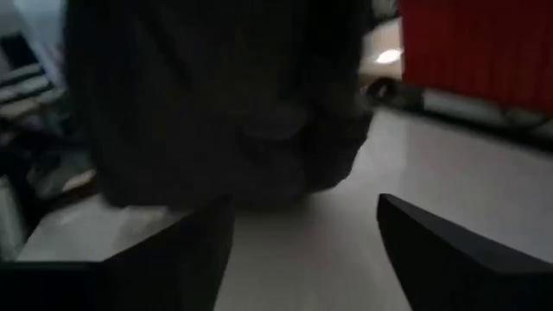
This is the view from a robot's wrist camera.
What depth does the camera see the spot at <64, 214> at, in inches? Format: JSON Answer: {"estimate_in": 22.0}
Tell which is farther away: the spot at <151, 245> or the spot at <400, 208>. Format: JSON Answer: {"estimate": "spot at <400, 208>"}
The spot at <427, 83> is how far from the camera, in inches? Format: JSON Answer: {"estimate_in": 21.8}
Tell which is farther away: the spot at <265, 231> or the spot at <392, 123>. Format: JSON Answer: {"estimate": "spot at <392, 123>"}
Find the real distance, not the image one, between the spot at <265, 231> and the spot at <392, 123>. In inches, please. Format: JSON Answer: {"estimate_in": 13.1}
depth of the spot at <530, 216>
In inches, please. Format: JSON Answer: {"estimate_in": 11.2}
